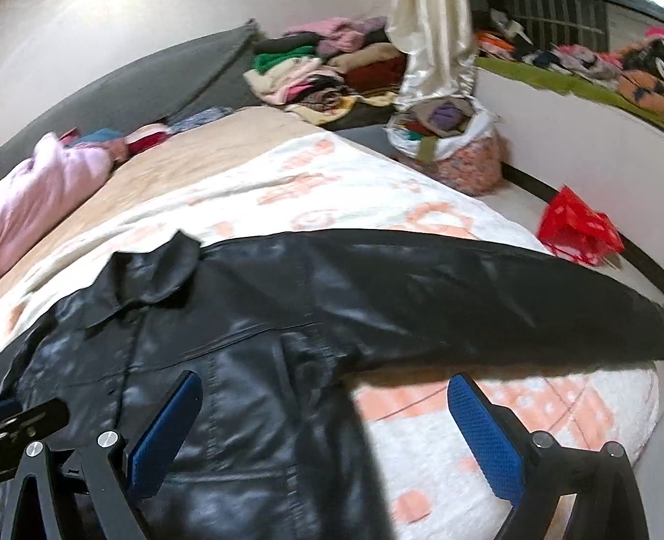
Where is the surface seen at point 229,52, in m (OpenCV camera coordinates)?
(-0.640, -1.409, 1.490)

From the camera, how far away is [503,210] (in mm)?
1253

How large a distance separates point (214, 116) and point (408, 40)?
1225 millimetres

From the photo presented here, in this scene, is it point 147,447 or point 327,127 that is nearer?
point 147,447

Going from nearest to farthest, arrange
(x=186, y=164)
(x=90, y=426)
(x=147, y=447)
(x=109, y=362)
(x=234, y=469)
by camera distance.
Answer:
(x=147, y=447) → (x=234, y=469) → (x=90, y=426) → (x=109, y=362) → (x=186, y=164)

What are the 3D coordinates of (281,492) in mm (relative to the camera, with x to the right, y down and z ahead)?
(-30, 135, 146)

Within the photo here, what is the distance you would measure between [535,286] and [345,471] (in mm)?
223

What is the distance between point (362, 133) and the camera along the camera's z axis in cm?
149.4

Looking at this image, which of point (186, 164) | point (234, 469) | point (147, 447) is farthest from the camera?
point (186, 164)

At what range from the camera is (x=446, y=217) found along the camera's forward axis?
36.2cm

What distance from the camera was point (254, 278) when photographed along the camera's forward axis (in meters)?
0.294

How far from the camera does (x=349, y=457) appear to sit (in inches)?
5.95

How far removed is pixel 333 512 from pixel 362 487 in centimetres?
2.2

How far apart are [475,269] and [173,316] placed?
298 millimetres

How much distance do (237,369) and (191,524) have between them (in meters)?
0.126

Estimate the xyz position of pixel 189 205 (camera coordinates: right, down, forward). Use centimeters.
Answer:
(-27.4, -12.9, 53.4)

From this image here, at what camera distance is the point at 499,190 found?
1398 mm

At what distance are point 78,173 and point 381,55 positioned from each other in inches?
63.35

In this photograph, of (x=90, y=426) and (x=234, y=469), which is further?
(x=90, y=426)

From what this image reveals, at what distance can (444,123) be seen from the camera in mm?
1238

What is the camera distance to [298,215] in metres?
0.426

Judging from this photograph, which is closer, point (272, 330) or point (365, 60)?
point (272, 330)

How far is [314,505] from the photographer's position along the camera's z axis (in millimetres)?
135
